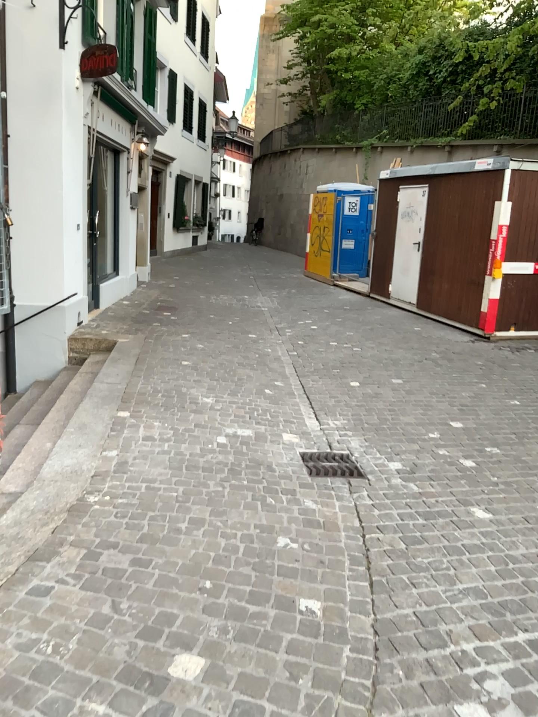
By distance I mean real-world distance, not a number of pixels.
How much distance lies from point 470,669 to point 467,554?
2.72ft

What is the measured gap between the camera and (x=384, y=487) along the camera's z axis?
12.1 ft

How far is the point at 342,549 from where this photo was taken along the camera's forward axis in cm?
295

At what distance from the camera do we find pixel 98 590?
2420 millimetres

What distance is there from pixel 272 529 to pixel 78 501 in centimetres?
101

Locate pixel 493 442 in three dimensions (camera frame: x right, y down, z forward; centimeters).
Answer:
(168, 65, 453)

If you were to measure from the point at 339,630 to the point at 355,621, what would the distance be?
0.31 feet

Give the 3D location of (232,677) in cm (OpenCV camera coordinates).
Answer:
(-13, 110, 205)

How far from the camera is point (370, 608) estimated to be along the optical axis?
2508 mm

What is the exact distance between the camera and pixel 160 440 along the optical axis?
407cm

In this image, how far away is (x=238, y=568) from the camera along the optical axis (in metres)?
2.67

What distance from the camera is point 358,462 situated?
13.4 feet

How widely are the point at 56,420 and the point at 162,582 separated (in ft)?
7.43

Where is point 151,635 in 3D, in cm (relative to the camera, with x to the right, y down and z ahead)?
(-44, 103, 221)

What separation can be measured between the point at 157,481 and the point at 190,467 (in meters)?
0.30

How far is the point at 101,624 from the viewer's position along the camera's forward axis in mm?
2240

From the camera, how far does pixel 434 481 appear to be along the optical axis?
381cm
